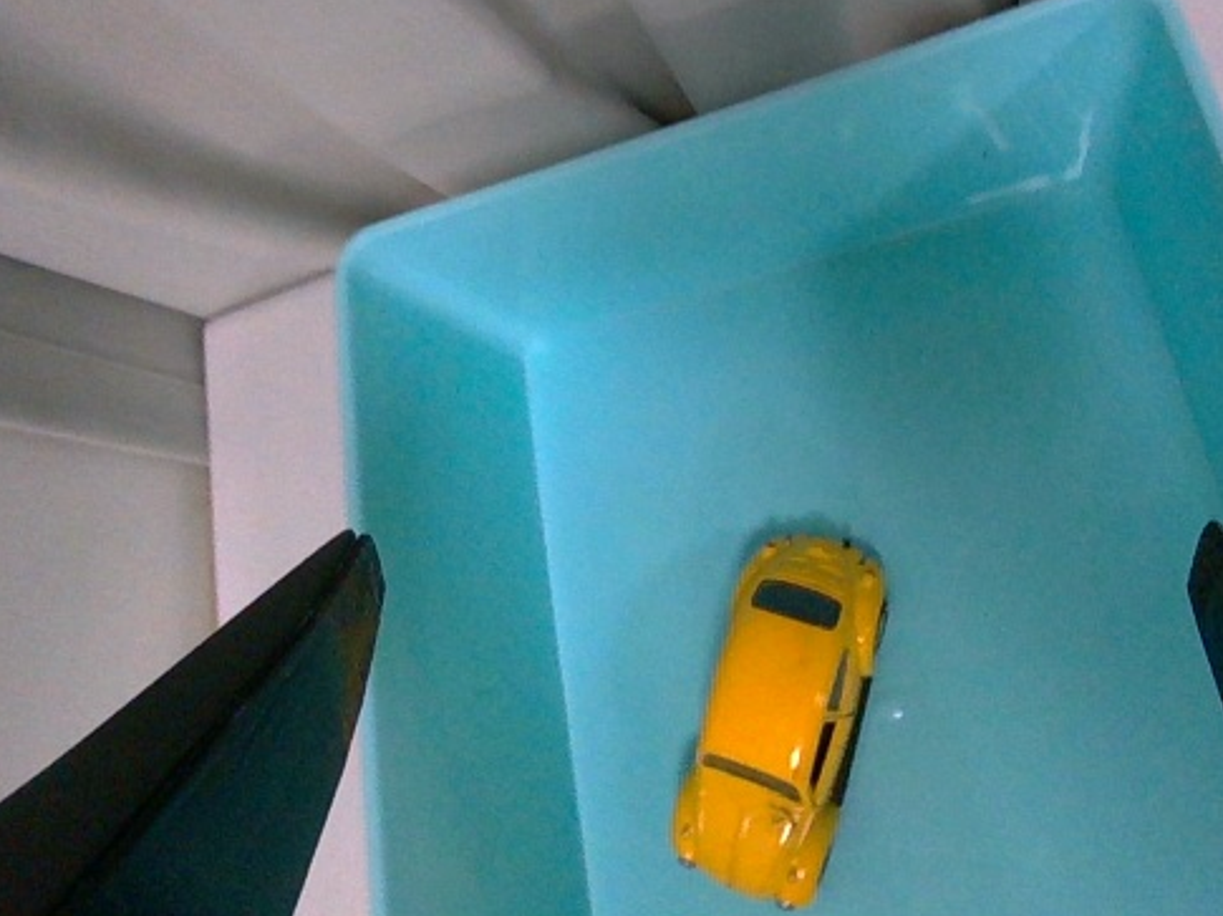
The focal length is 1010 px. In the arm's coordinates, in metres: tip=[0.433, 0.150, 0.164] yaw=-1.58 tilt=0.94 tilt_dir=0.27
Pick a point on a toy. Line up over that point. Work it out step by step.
Toy: pixel (765, 791)
Going straight down, the gripper lands at: (963, 657)
Offset right in the image ≈ -0.055 m
Offset up in the image ≈ -0.038 m
Image right, in the arm's axes = (cos(yaw), sin(yaw)) = (cos(-1.58), sin(-1.58)) = (-0.009, -1.000)
Image up, in the arm's axes = (-sin(yaw), cos(yaw)) = (1.000, -0.009)
Move = offset right * image right + offset up * image up = -0.055 * (-0.009, -1.000) + (-0.038) * (1.000, -0.009) = (-0.038, 0.055) m
Target = tip + move = (0.433, 0.150) + (-0.038, 0.055) = (0.395, 0.205) m
Length of the move = sqrt((-0.038)^2 + 0.055^2) = 0.067 m
Lined up to begin with (within 0.02 m)? 0.067 >= 0.02, so no
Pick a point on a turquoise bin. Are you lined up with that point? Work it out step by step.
Turquoise bin: pixel (944, 301)
Going straight down, the gripper lands at: (963, 657)
Offset right in the image ≈ 0.004 m
Offset up in the image ≈ 0.115 m
Image right, in the arm's axes = (cos(yaw), sin(yaw)) = (cos(-1.58), sin(-1.58)) = (-0.009, -1.000)
Image up, in the arm's axes = (-sin(yaw), cos(yaw)) = (1.000, -0.009)
Move = offset right * image right + offset up * image up = 0.004 * (-0.009, -1.000) + 0.115 * (1.000, -0.009) = (0.115, -0.005) m
Target = tip + move = (0.433, 0.150) + (0.115, -0.005) = (0.548, 0.145) m
Length of the move = sqrt(0.115^2 + (-0.005)^2) = 0.115 m
Lined up (within 0.02 m)? 0.115 >= 0.02, so no
